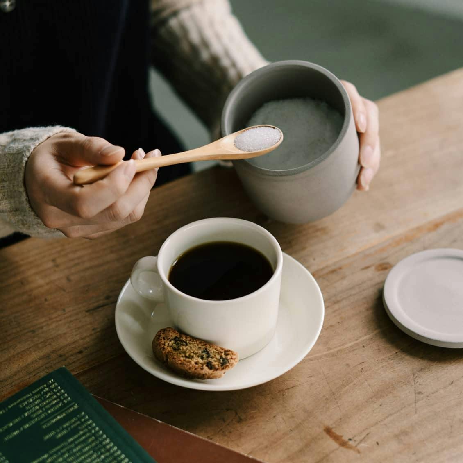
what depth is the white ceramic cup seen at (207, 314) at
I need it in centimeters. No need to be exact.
53 cm
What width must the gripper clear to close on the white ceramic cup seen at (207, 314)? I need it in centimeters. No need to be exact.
9 cm
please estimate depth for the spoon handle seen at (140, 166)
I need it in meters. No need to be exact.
0.54 m
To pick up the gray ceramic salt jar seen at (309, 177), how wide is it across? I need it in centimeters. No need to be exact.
10 cm
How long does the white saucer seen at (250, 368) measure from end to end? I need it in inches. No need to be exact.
6 in
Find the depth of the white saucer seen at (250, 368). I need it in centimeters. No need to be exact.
56 cm
